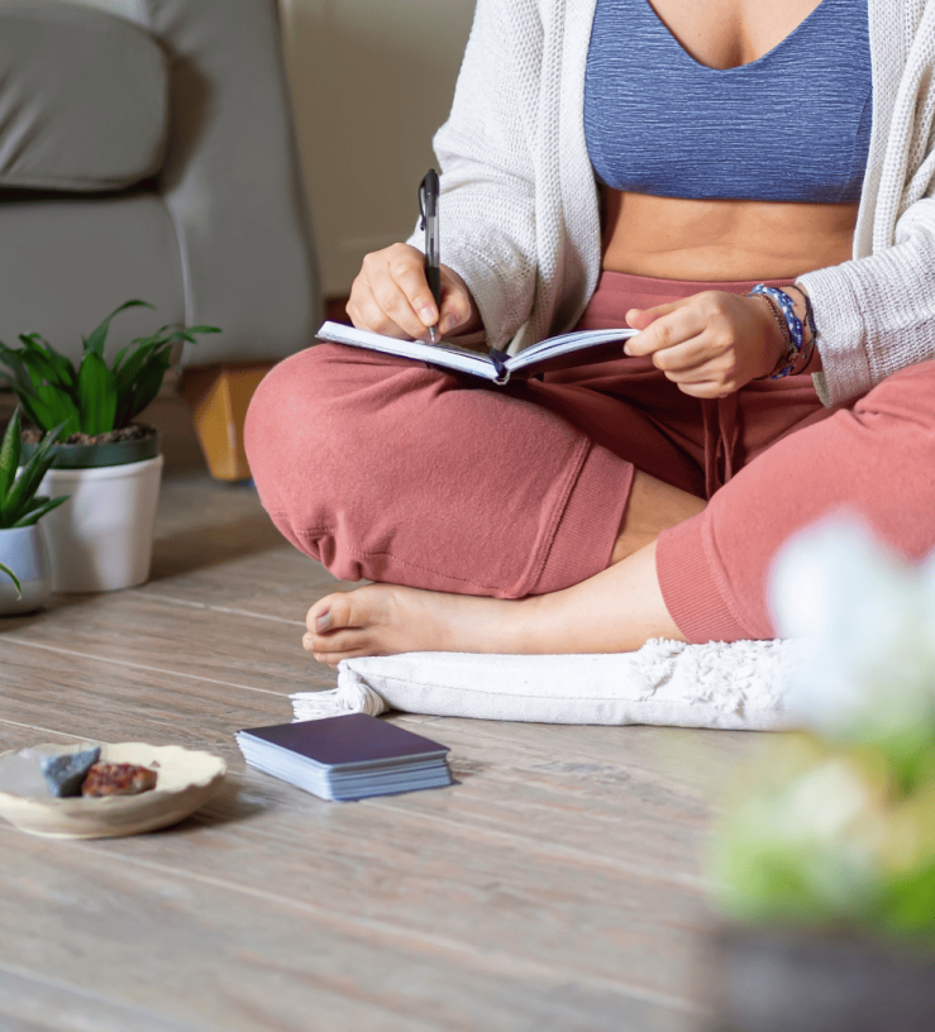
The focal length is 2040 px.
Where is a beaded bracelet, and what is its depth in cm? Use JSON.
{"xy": [790, 325], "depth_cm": 157.0}
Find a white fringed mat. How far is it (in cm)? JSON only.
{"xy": [573, 688], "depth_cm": 154.6}
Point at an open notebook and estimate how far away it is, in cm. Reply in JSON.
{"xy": [492, 361], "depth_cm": 157.2}
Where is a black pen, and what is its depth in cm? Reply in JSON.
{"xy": [432, 239], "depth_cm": 161.0}
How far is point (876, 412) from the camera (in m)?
1.536
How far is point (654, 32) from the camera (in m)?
1.712
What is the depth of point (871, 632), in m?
0.788
